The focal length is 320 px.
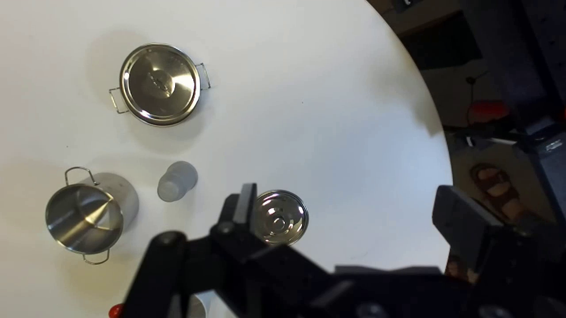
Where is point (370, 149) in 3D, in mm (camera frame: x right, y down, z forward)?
(132, -16, 493)

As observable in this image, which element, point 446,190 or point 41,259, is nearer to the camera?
point 446,190

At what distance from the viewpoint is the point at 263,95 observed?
0.465 metres

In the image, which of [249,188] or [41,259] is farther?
[41,259]

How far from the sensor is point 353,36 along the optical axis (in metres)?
0.460

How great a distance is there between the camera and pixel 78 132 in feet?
1.511

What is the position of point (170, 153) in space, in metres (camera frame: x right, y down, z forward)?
(-0.165, -0.010, 0.472)

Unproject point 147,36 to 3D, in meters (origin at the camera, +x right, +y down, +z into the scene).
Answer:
(-0.187, -0.170, 0.445)

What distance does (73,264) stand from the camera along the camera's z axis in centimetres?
49.9

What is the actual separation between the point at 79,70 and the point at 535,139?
22.52 inches

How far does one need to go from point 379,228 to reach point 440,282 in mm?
447

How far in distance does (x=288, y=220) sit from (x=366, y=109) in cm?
20.5

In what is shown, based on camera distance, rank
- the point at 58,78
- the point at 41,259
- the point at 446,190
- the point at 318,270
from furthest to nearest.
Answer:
the point at 41,259
the point at 58,78
the point at 446,190
the point at 318,270

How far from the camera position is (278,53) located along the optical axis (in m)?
0.457

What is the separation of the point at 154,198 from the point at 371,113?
0.346 m

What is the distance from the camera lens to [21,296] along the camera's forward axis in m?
0.507

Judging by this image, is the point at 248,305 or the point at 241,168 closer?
the point at 248,305

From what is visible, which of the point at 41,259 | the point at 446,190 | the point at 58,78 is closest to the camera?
the point at 446,190

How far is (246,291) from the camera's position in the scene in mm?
101

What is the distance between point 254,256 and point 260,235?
41.7cm

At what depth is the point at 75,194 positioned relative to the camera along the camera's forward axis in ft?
1.461

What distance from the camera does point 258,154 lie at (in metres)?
0.479

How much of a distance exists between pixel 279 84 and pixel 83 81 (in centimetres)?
27.0
